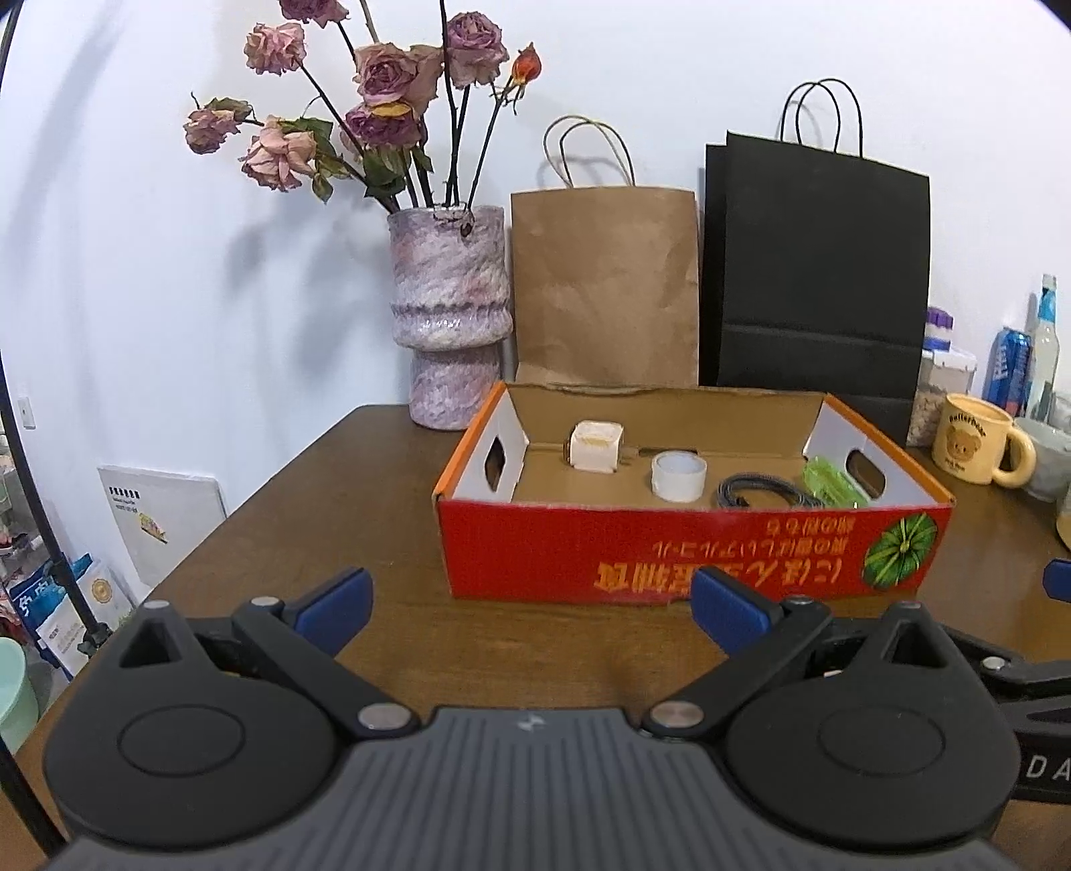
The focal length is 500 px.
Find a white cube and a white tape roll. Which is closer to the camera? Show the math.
White cube: at (596, 447), depth ~ 43.4 cm
White tape roll: at (678, 474), depth ~ 38.3 cm
Depths: 38.3 < 43.4
Closer: white tape roll
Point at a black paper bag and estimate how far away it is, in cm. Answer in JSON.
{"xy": [820, 275], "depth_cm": 42.6}
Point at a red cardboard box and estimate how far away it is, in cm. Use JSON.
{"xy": [670, 543], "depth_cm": 25.7}
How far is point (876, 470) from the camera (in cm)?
33.4
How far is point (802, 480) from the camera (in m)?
0.42
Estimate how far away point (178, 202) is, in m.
0.57
